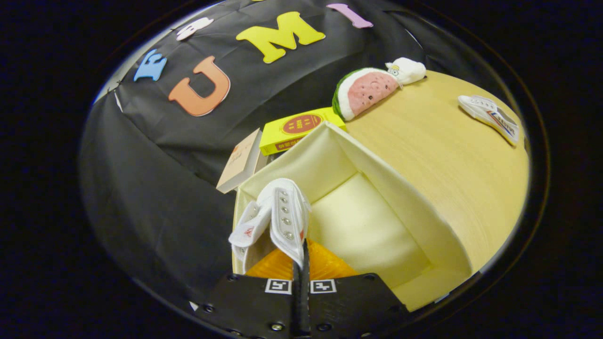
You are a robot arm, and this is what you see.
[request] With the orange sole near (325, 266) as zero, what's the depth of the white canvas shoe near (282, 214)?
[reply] 4.5 cm
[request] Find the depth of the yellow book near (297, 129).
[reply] 44.0 cm
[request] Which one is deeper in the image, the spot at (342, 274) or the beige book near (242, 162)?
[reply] the beige book near (242, 162)
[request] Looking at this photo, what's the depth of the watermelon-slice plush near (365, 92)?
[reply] 38.6 cm
